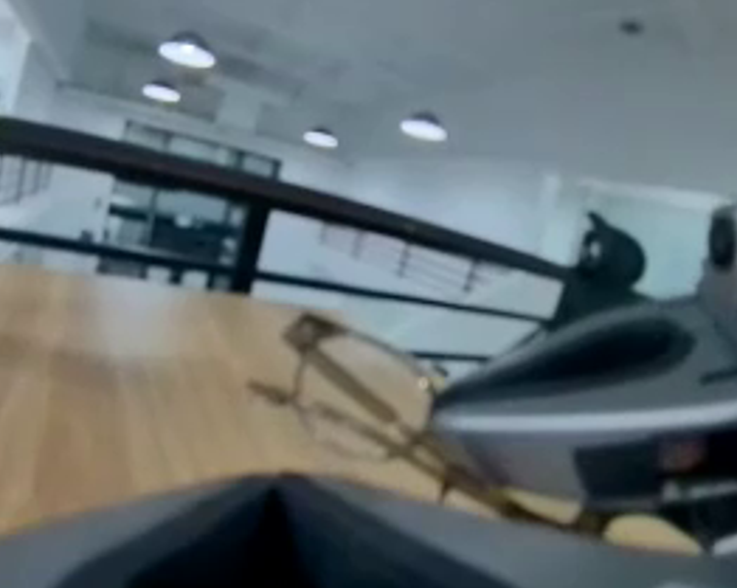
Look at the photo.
So how far away from us is point (518,46) in this picture?
Options: 0.92 m | 1.55 m | 4.40 m | 2.61 m
4.40 m
What's the camera depth reading for point (473,409)?
Options: 0.07 m | 0.14 m
0.14 m
How do point (488,66) and point (88,459) compare, which is closer to the camera?
Options: point (88,459) | point (488,66)
point (88,459)
Find the difference in distance from the camera, point (631,209) versus point (12,32).
Options: 16.86 m | 4.35 m | 8.56 m | 2.21 m
2.21 m
Along the viewing direction, how far away is point (63,116)?
Options: 4.89 m | 10.12 m
4.89 m
